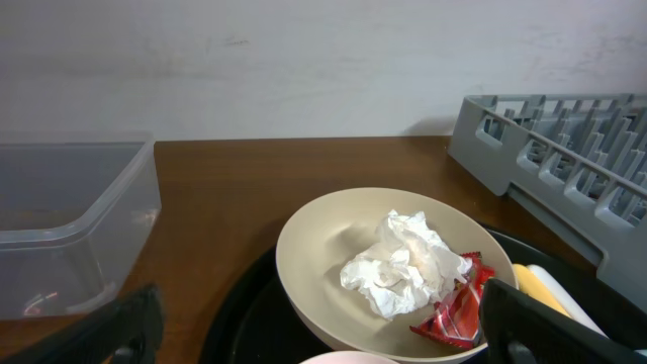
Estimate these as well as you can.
The camera is separated from the point at (62, 130) by 56.3cm.
The camera is separated from the point at (246, 233) by 38.3cm.
The camera is separated from the point at (246, 93) by 57.6cm.
The camera is separated from the point at (549, 343) by 6.8cm.
The camera is separated from the point at (430, 250) by 28.9cm.
The camera is separated from the point at (605, 174) by 33.9cm.
